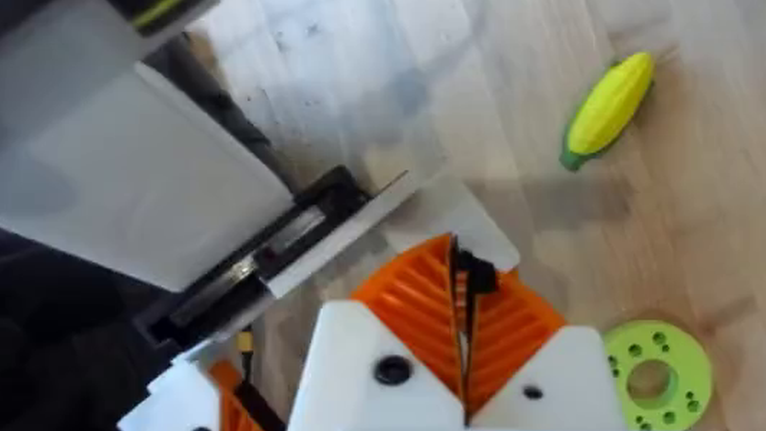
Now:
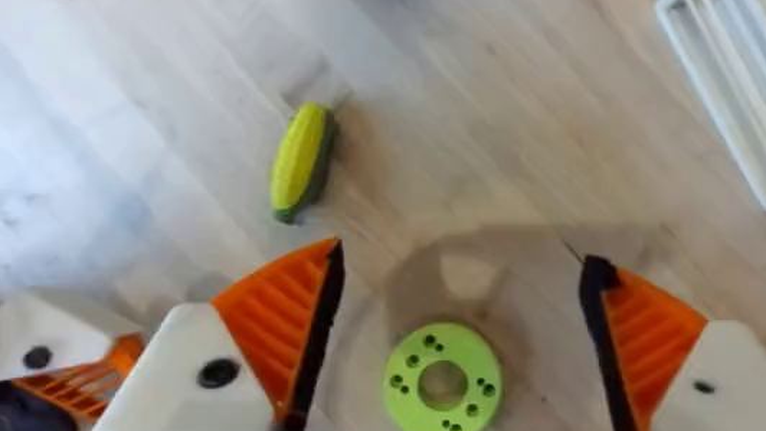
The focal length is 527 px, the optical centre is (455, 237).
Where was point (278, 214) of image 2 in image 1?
[566, 155]
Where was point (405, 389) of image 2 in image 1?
[615, 373]
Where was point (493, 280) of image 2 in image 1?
[733, 300]
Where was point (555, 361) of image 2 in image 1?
[755, 398]
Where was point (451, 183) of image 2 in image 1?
[736, 191]
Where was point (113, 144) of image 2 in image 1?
[416, 10]
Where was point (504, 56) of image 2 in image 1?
out of view
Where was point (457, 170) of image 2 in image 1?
[748, 181]
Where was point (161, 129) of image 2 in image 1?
[473, 14]
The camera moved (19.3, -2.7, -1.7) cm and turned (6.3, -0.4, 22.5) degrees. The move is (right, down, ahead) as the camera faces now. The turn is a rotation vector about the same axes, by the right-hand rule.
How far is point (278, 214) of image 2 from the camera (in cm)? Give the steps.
In image 1: (566, 155)
Lens distortion: small
With the camera's turn undone = (566, 155) rotated by (-6.3, 0.4, -22.5) degrees = (540, 176)
Parallax in x = 540 - 278 = 262 px
Pixels from centre = 540 - 455 = 85 px
Depth = (focal length · move right - pixels from centre · move ahead) / parallax = (527 · 19.3 - 85 · (-1.7)) / 262 = (10171.1 - (-144.5)) / 262 = 10315.6 / 262 = 39.4 cm
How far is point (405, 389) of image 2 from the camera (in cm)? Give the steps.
In image 1: (615, 373)
Lens distortion: small
With the camera's turn undone = (615, 373) rotated by (-6.3, 0.4, -22.5) degrees = (676, 360)
Parallax in x = 676 - 405 = 271 px
Pixels from centre = 676 - 455 = 221 px
Depth = (focal length · move right - pixels from centre · move ahead) / parallax = (527 · 19.3 - 221 · (-1.7)) / 271 = (10171.1 - (-375.7)) / 271 = 10546.8 / 271 = 38.9 cm
